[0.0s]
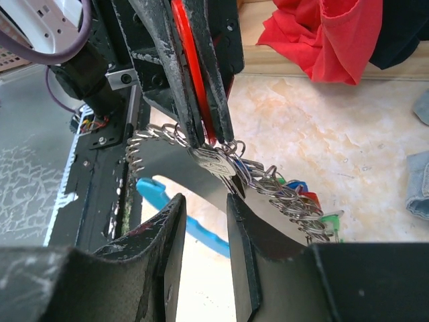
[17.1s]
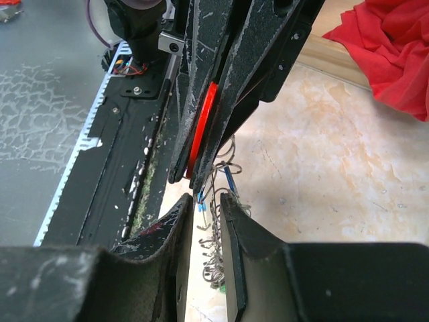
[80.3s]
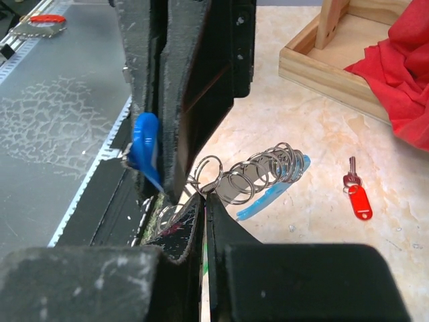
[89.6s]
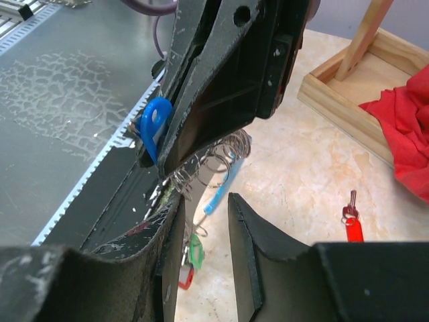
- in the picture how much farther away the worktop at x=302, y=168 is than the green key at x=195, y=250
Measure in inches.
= 2.8
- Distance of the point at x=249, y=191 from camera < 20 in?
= yes
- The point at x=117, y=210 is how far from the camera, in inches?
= 15.3
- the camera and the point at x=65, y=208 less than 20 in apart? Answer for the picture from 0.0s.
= yes
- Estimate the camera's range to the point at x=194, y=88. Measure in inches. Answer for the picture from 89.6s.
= 4.6
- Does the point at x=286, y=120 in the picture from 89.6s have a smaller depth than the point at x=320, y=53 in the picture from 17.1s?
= no
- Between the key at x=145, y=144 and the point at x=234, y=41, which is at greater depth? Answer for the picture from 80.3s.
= point at x=234, y=41
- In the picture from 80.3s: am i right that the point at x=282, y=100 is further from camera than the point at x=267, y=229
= yes
